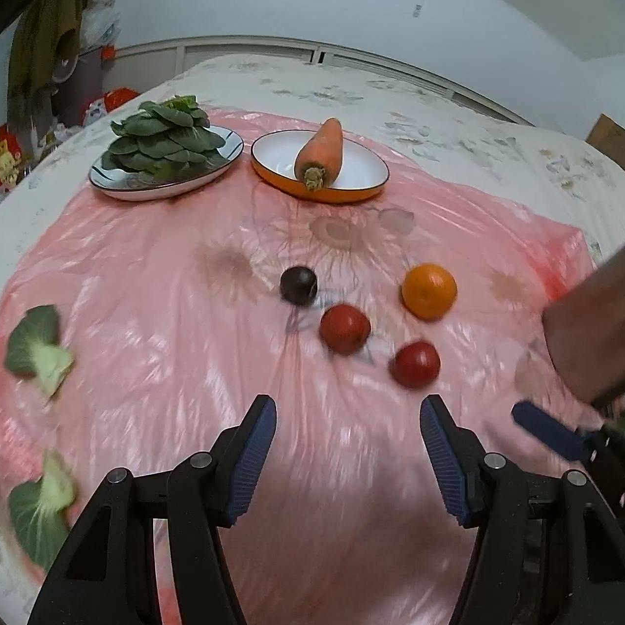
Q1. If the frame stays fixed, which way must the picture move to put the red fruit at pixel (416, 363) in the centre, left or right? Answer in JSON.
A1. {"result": "left"}

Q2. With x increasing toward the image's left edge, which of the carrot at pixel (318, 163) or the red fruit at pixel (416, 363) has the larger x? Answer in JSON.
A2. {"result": "the carrot"}

